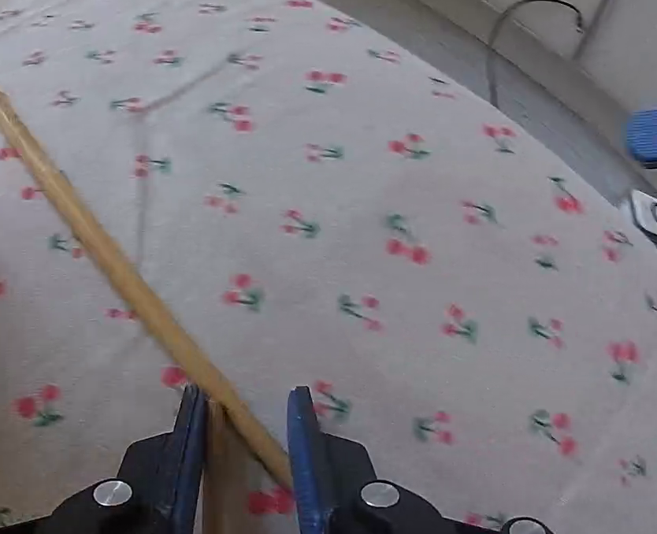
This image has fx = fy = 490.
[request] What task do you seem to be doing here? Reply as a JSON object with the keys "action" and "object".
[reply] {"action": "grasping or releasing", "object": "wooden stick"}
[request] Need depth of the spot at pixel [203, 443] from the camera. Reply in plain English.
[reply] About 10.0 centimetres.
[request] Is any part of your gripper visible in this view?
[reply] Yes, both of its fingers can be seen at the bottom of the picture.
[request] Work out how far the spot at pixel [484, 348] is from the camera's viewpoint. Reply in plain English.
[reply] Its depth is about 14.3 centimetres.
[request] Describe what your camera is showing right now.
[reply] A dark two-fingered gripper with blue inner pads is positioned around the end of a thin wooden stick, above a pale cloth patterned with small red and green cherries.
